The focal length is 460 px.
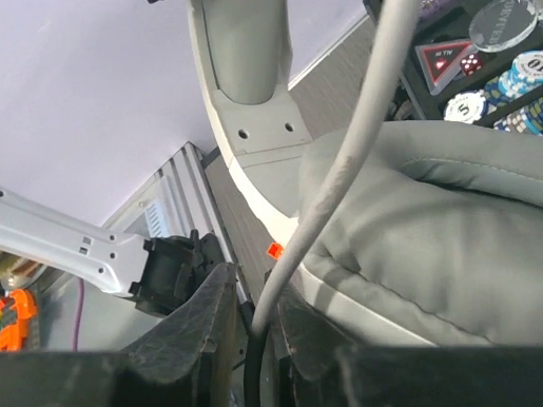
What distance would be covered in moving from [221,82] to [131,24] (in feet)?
1.724

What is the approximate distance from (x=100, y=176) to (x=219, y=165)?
226mm

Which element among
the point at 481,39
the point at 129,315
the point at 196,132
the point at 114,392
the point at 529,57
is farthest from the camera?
the point at 196,132

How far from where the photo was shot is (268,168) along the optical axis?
6.67 inches

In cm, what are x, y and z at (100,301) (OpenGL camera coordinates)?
(-29.1, -16.7, -76.1)

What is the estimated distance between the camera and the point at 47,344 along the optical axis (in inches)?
31.70

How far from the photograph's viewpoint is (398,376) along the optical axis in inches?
1.30

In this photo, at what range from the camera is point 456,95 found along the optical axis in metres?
0.451

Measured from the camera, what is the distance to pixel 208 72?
0.175 metres

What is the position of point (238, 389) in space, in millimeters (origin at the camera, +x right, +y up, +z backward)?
(-38, -213, -513)

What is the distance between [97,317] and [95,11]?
473 millimetres

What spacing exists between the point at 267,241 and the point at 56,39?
0.392 meters

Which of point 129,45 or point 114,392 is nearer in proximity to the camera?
point 114,392

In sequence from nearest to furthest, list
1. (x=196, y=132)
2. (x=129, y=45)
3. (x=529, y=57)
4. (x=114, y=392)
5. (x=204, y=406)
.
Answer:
(x=114, y=392) < (x=204, y=406) < (x=529, y=57) < (x=129, y=45) < (x=196, y=132)

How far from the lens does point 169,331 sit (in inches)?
3.51

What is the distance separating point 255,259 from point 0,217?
0.301 meters

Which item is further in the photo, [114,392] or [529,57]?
[529,57]

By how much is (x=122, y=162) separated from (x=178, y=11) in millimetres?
274

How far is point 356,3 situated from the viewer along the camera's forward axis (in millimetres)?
723

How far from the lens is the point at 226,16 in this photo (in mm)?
168

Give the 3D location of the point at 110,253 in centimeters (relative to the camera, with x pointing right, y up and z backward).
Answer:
(-16.3, -5.1, -45.4)

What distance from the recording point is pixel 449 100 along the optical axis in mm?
455

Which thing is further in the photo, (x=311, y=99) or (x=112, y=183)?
(x=112, y=183)
